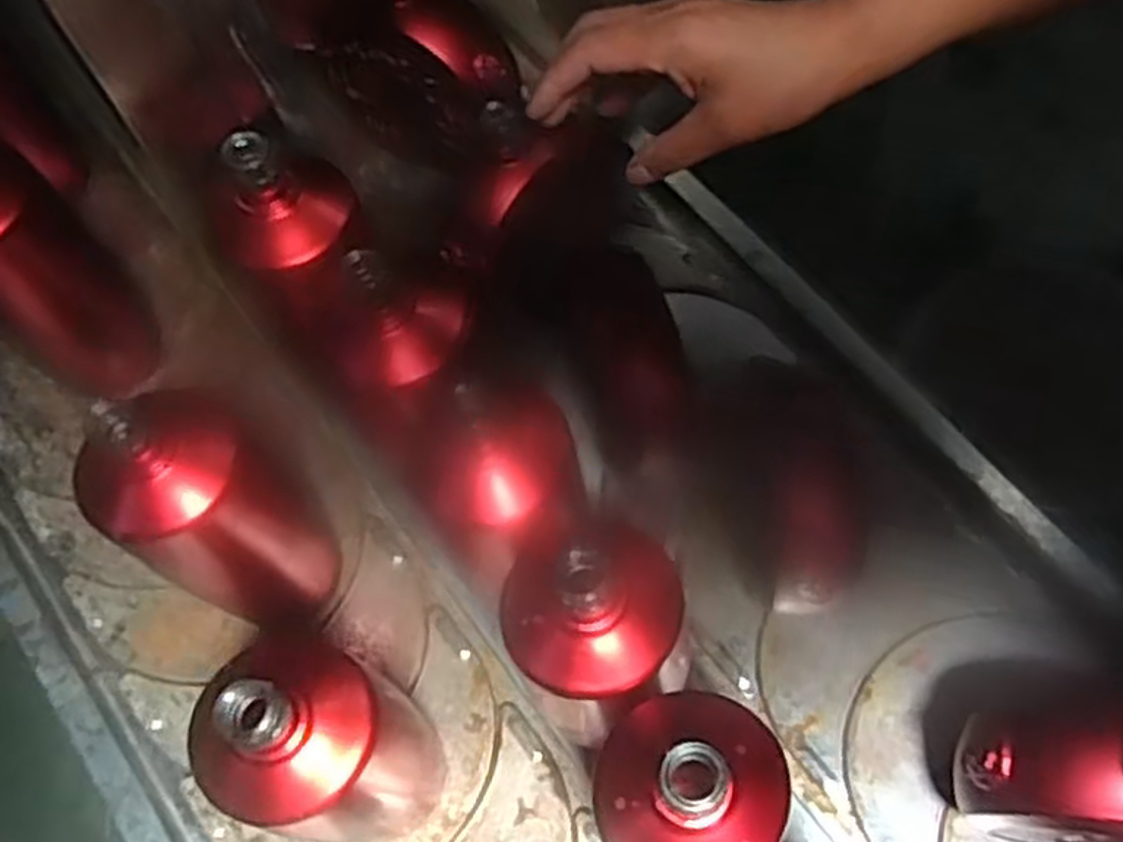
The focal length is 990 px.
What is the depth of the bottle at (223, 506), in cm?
54.0
